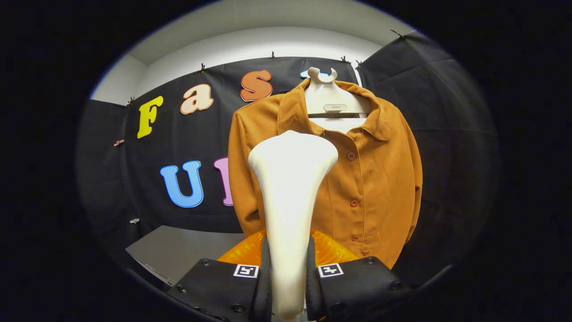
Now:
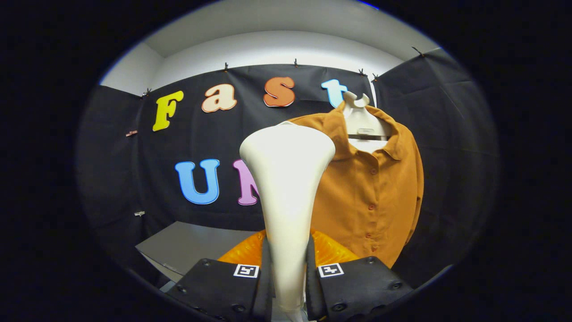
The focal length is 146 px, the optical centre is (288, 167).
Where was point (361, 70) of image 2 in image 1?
[343, 58]
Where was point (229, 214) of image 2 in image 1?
[215, 216]
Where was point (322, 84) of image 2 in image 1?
[301, 73]
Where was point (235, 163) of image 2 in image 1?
[216, 163]
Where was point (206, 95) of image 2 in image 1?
[184, 98]
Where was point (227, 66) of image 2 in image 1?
[203, 66]
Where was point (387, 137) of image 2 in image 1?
[366, 114]
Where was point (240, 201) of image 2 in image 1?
[225, 202]
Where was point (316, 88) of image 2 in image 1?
[295, 78]
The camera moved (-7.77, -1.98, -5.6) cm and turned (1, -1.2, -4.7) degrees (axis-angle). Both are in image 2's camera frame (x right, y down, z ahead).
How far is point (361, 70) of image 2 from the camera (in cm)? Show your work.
In image 1: (343, 58)
Lens distortion: too large to triangulate
Depth ≈ 88.9 cm
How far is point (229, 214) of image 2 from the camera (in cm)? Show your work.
In image 1: (215, 216)
Lens distortion: too large to triangulate
Depth ≈ 83.4 cm
